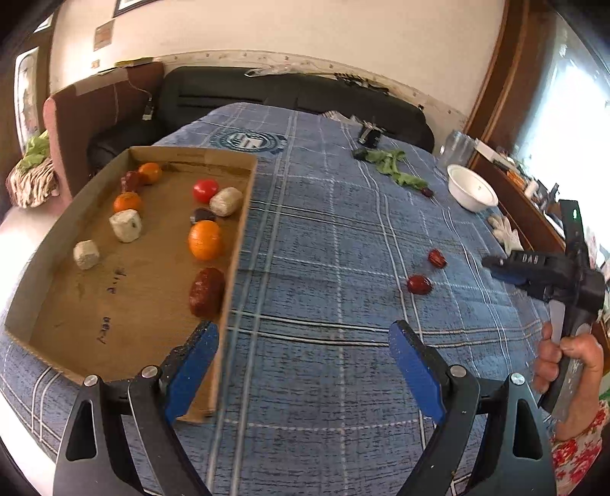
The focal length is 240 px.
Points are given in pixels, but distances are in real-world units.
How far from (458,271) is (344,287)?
0.194 m

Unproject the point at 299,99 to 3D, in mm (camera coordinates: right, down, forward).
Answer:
(-28, -911, 1141)

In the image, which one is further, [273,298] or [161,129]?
[161,129]

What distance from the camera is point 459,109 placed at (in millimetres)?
1170

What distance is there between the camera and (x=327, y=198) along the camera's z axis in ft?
1.072

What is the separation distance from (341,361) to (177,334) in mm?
128

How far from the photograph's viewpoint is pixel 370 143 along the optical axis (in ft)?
1.748

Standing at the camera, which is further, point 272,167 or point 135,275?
point 272,167

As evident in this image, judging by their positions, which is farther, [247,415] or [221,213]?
[221,213]

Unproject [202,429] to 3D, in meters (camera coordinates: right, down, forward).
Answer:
(-0.066, 0.112, 0.111)

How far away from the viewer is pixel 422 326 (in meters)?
0.210

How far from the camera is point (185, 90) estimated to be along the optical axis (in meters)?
1.097

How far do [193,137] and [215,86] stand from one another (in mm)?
1134

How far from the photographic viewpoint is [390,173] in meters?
0.435

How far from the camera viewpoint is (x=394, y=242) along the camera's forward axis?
292 millimetres

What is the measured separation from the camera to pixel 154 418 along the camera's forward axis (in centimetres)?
4.7

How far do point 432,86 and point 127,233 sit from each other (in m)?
1.825

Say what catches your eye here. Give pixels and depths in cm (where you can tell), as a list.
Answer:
- red tomato [205,190]: 24.2 cm
- shallow cardboard tray [244,214]: 21.0 cm
- clear jar [456,147]
- black clip [369,136]: 52.1 cm
